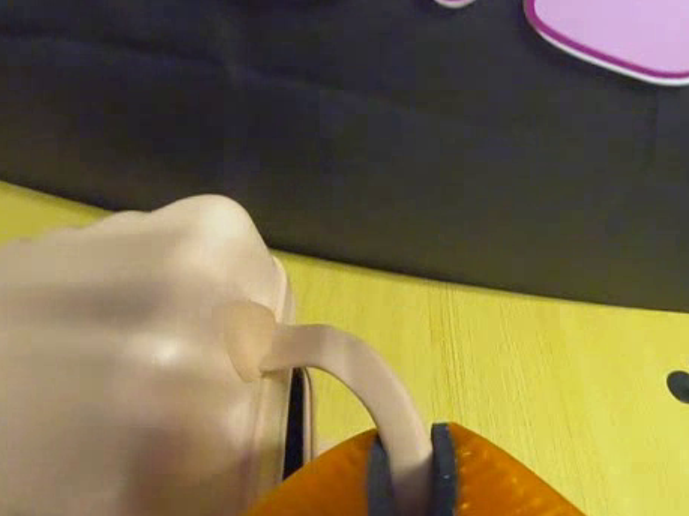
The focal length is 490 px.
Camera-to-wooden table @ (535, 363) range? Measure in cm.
That's 44.2cm.
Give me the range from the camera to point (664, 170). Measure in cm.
The camera is 31.6cm from point (664, 170).
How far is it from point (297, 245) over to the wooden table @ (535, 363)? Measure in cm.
Best guess: 26.9cm.
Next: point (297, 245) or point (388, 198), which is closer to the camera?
Point (388, 198) is nearer the lens.
